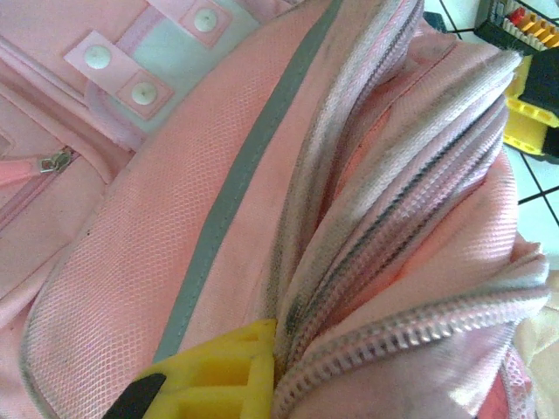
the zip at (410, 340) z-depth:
59 mm
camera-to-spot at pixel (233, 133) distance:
153 mm
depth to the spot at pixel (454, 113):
86 mm
